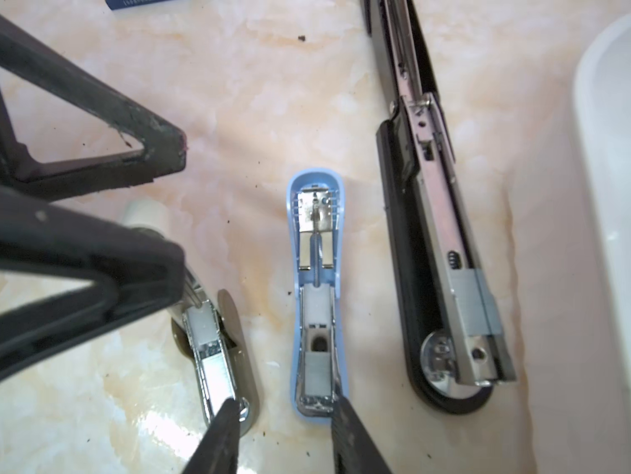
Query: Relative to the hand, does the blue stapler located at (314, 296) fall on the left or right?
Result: The blue stapler located at (314, 296) is positioned to the gripper's right.
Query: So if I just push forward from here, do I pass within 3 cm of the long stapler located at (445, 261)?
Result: No
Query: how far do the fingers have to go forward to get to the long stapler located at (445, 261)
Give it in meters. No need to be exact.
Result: Only counting the approach direction, the long stapler located at (445, 261) is forward of the fingertip plane by 0.05 m.
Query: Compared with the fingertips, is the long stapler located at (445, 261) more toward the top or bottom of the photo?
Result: The long stapler located at (445, 261) is closer to the top edge than the fingertips.
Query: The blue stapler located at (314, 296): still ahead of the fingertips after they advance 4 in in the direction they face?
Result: No
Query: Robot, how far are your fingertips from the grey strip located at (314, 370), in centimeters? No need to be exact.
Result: The straight-line distance between the gripper tips and the grey strip located at (314, 370) is 4 cm.
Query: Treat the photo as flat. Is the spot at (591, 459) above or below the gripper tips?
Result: In the photo, the spot at (591, 459) is below the gripper tips.
